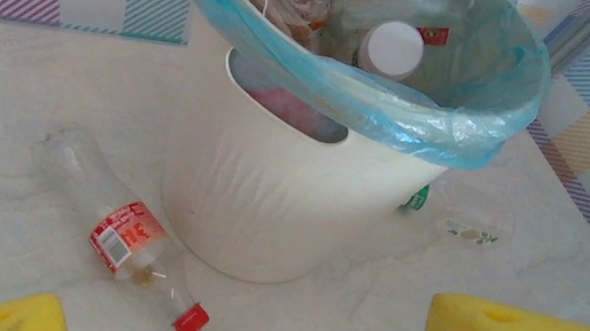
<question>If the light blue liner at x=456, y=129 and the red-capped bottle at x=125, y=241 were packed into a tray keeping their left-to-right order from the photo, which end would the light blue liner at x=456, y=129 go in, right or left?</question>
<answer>right</answer>
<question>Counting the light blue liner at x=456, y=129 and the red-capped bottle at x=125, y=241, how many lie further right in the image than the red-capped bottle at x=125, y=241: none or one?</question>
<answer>one</answer>
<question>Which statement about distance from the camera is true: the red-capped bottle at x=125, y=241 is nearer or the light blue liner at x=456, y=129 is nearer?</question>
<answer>the light blue liner is nearer</answer>
